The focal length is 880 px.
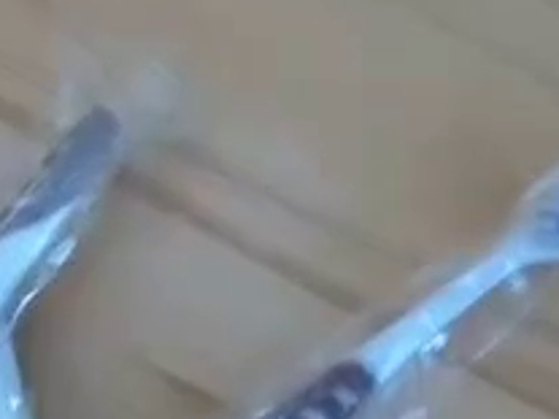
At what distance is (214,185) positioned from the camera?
0.506 ft

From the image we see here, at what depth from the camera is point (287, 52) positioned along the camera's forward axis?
160 millimetres

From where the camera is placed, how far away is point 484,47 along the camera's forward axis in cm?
15.9

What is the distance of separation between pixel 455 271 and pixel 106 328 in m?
0.060

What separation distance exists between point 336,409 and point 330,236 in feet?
0.097

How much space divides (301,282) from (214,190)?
0.022 meters

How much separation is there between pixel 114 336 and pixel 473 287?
61 mm

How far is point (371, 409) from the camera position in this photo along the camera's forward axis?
0.455 feet

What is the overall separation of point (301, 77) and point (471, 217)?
39 mm

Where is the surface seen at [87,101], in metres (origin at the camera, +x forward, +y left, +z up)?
(0.159, 0.034, 0.019)

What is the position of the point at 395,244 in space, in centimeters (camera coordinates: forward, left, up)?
(15.0, -2.0, -0.6)

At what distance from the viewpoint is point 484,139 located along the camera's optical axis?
154 mm

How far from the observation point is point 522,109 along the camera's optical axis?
0.155 meters

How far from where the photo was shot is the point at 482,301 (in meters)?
0.144

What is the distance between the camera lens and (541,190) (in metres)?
0.151

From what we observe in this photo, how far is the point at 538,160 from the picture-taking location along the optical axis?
0.153 m

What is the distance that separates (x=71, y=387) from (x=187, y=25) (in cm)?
6.7

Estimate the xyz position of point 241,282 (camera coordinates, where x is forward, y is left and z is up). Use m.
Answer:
(0.150, 0.006, -0.013)
